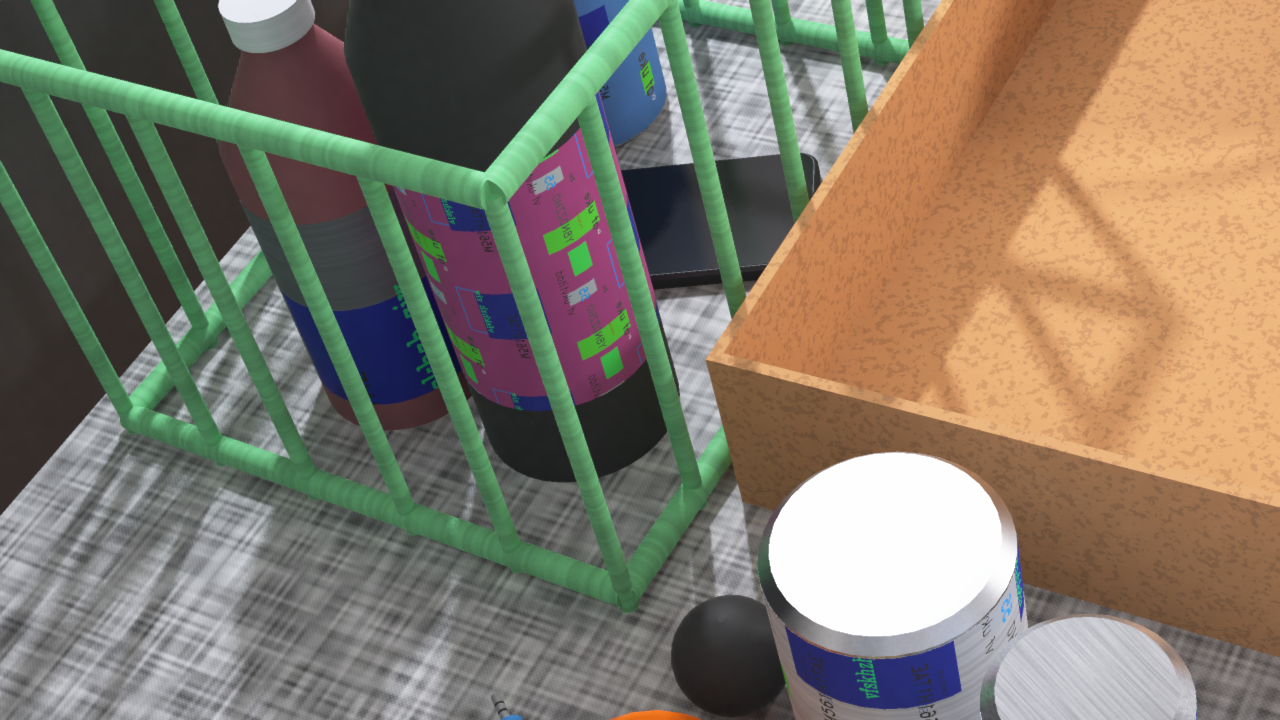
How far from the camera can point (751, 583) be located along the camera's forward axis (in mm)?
750

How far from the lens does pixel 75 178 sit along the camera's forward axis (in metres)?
0.736

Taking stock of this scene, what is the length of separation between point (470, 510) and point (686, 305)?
0.124 m

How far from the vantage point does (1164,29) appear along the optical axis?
905mm

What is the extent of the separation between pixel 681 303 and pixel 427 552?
0.483 ft

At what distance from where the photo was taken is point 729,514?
77.4cm

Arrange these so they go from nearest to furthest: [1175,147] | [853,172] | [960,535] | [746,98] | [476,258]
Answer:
[960,535]
[476,258]
[853,172]
[1175,147]
[746,98]

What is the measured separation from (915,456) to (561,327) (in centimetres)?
16.1

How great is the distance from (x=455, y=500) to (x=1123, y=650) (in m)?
0.327

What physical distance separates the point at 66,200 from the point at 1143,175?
0.468 m

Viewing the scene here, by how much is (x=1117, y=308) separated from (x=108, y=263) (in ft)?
1.525

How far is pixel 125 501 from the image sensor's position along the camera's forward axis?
2.755ft

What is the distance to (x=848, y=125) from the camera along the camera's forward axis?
908mm

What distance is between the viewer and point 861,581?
1.976 ft

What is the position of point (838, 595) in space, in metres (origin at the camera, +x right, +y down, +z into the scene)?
(0.055, 0.066, 0.600)

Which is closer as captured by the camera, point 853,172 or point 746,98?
point 853,172

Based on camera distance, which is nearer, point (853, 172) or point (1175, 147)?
point (853, 172)

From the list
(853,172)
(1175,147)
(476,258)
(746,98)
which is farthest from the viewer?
(746,98)

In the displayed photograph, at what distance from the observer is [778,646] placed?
625mm

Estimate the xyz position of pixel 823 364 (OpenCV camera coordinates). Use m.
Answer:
(0.068, 0.002, 0.801)

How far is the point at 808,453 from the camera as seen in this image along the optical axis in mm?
734

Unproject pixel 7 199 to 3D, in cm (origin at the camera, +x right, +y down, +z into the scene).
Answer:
(-22.8, -5.8, 77.5)
